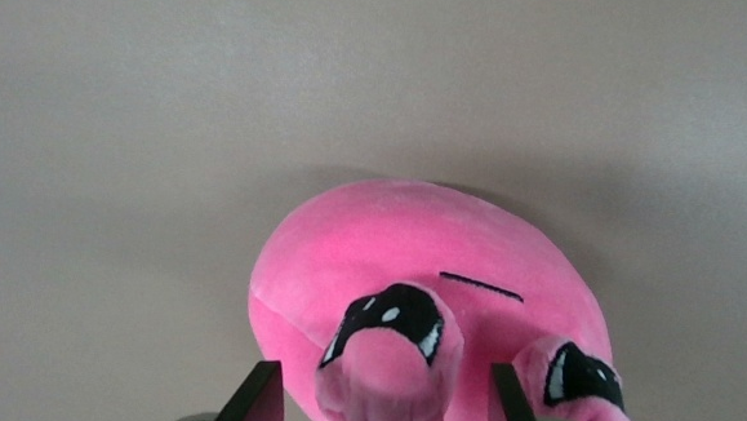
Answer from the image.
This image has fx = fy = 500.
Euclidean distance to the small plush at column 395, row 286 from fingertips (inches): 1.5
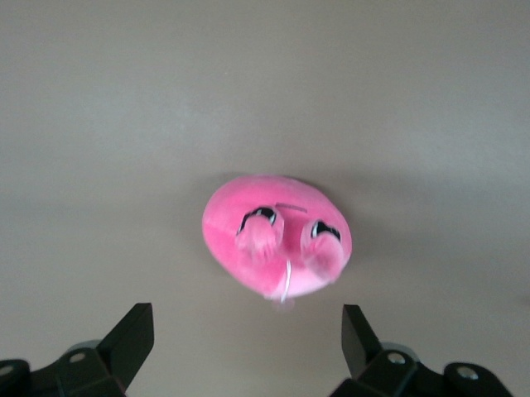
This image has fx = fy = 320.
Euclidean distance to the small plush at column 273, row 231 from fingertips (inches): 5.5
